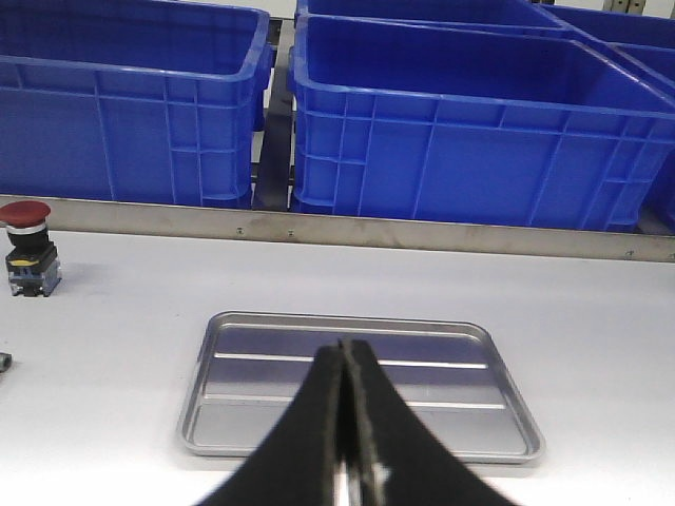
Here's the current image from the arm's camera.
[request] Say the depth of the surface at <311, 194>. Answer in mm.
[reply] 572 mm
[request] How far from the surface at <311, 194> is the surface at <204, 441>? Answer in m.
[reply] 0.309 m
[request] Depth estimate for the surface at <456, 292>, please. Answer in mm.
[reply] 521 mm
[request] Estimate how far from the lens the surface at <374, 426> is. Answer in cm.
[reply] 8.0 cm
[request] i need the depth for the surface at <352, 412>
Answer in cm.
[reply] 8.8 cm
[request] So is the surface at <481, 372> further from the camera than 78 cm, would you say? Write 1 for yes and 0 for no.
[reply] 0
